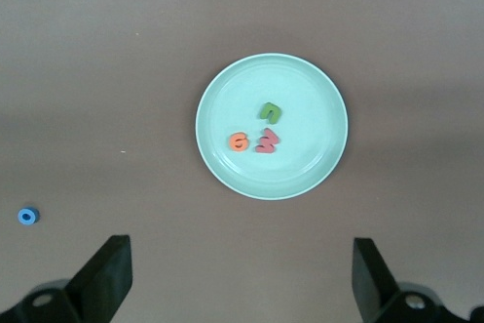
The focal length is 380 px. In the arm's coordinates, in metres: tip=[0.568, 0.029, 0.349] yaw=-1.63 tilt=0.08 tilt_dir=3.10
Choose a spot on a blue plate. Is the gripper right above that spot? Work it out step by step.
Blue plate: pixel (310, 127)
Going straight down, the gripper lands at: (259, 103)
Gap right in the picture ~ 0.069 m
Gap up in the picture ~ -0.034 m
Picture right, in the arm's axes = (cos(yaw), sin(yaw)) = (cos(-1.63), sin(-1.63)) = (-0.059, -0.998)
Picture up, in the arm's axes = (-sin(yaw), cos(yaw)) = (0.998, -0.059)
Move = gap right * picture right + gap up * picture up = 0.069 * (-0.059, -0.998) + (-0.034) * (0.998, -0.059) = (-0.038, -0.067) m
Target = tip + move = (0.568, 0.029) + (-0.038, -0.067) = (0.530, -0.038) m
Length of the move = sqrt((-0.038)**2 + (-0.067)**2) = 0.077 m
Lined up (within 0.02 m)? 0.077 >= 0.02, so no
